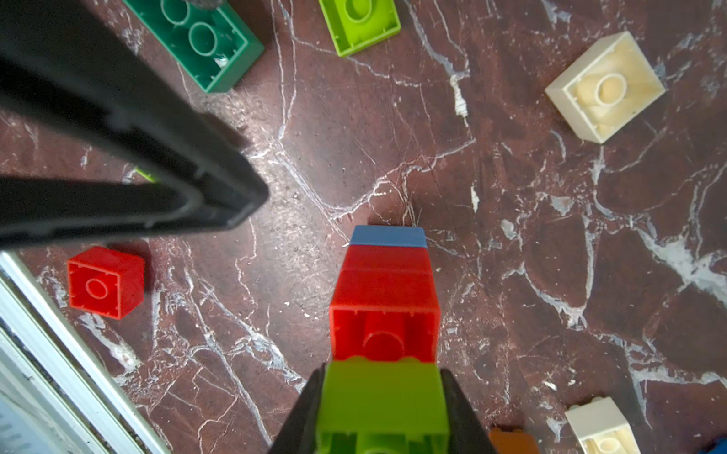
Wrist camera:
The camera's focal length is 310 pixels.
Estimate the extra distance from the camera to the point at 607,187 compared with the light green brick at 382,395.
around 8.6 centimeters

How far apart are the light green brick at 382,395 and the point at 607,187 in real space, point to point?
around 16.9 centimeters

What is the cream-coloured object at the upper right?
A toy building brick

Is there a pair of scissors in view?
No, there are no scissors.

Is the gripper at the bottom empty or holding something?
It is holding a light green brick.

